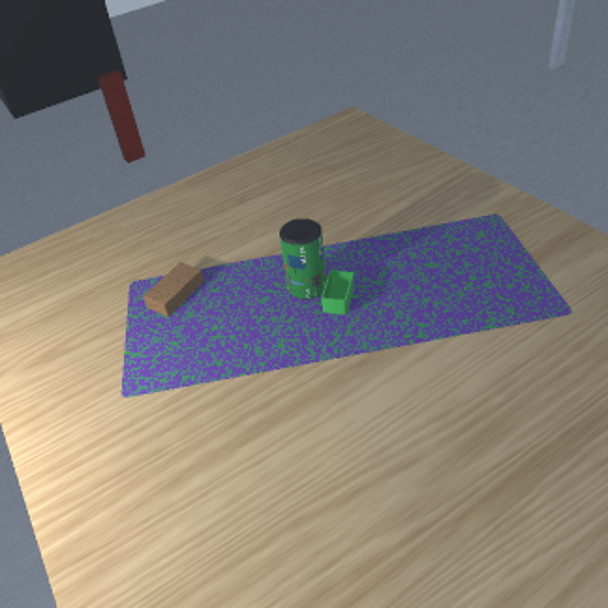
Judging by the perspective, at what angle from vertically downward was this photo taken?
About 46°.
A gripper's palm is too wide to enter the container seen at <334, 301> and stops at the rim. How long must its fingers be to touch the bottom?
About 3 cm.
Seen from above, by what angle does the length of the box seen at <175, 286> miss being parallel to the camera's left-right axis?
About 59°.
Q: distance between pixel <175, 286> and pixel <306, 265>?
About 23 cm.
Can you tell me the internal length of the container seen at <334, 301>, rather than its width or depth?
About 6 cm.
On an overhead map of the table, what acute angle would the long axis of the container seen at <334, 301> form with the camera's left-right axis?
About 76°.
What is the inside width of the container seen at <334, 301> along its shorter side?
About 3 cm.
